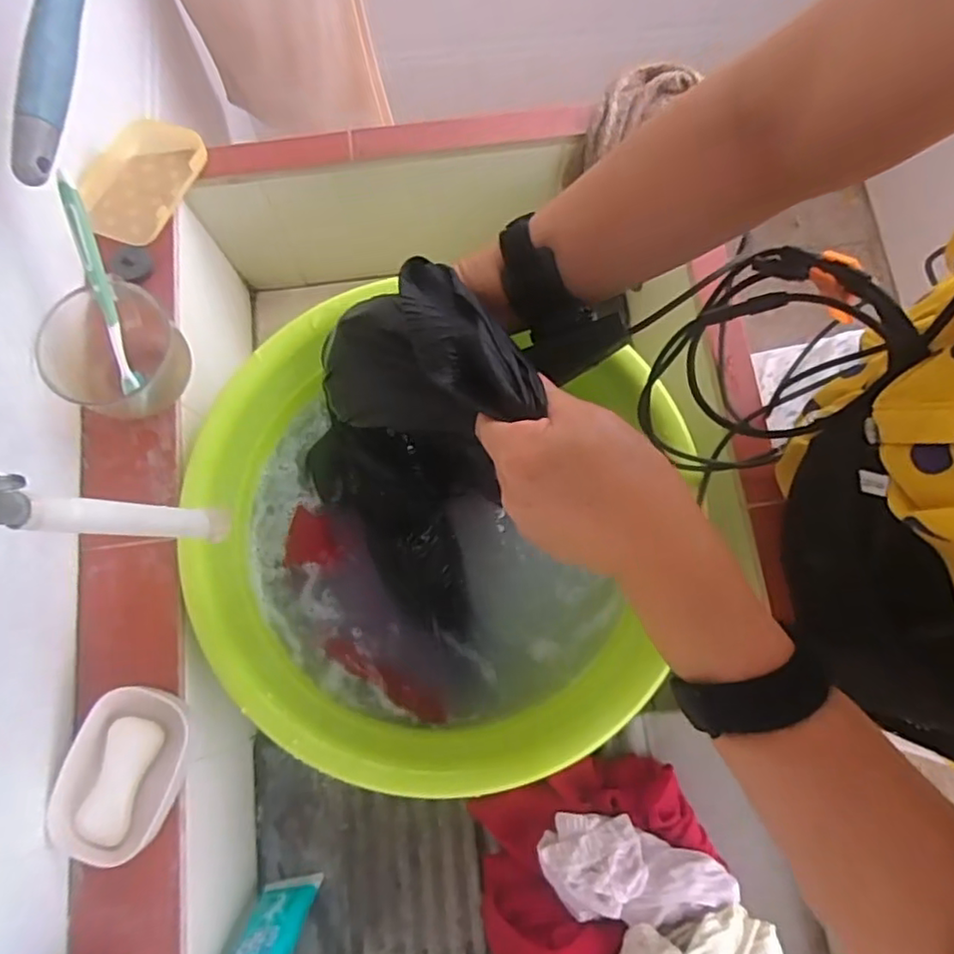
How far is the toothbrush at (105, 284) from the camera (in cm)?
50.8
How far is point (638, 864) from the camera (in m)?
0.451
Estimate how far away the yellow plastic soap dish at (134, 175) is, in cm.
60.6
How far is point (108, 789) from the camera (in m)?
0.464
